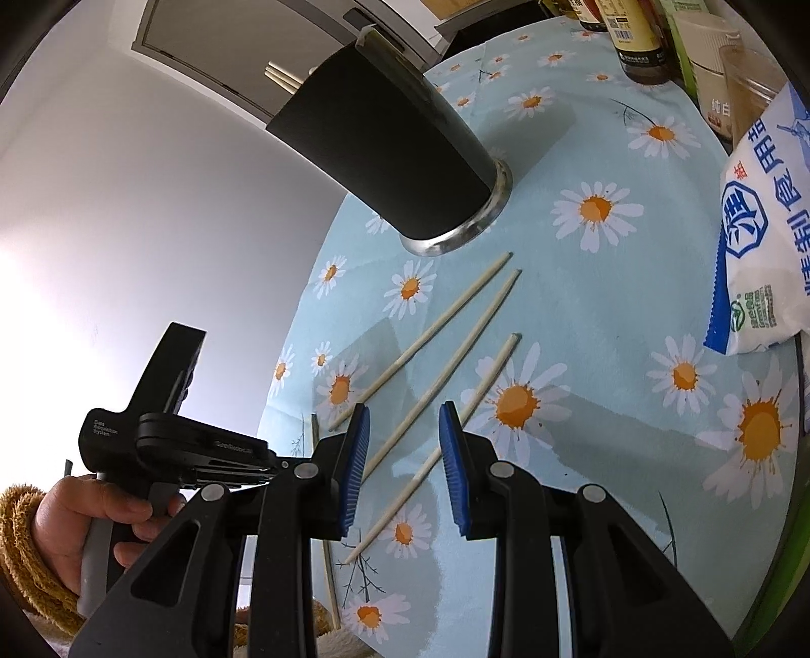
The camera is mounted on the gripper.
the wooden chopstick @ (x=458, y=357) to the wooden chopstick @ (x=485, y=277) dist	5.6 centimetres
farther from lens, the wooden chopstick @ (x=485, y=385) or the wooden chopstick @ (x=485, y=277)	the wooden chopstick @ (x=485, y=277)
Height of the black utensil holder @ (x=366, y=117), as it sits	15.4 centimetres
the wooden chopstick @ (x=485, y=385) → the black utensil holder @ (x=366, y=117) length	17.3 centimetres
